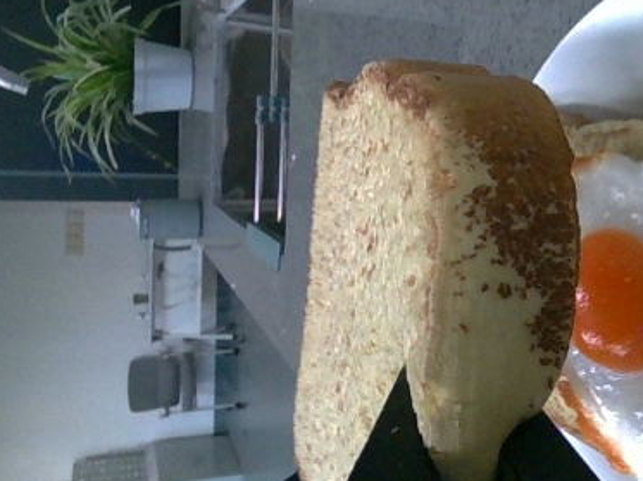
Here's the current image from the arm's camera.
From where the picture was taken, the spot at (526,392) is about 2.9 inches away.
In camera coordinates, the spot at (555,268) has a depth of 2.9 inches.
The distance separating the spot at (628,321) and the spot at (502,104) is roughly 4.6 inches.
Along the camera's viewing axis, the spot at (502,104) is 3.3 inches out.
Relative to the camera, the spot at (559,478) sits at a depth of 2.8 inches.
